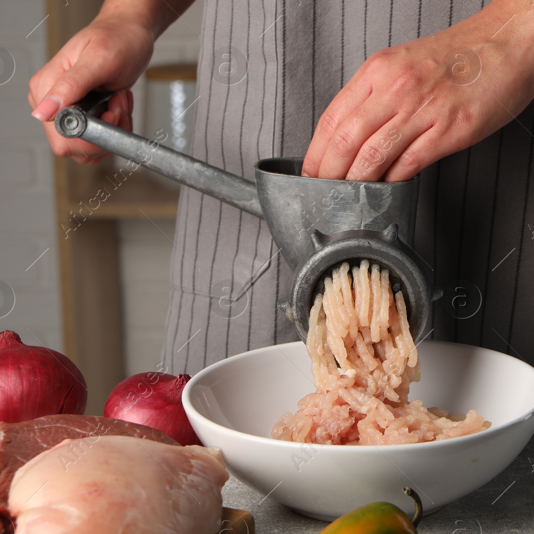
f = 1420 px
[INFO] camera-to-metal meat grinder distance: 82.5 centimetres.
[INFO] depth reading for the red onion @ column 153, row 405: 82.3 centimetres.
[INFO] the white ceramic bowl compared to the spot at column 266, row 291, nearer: The white ceramic bowl.
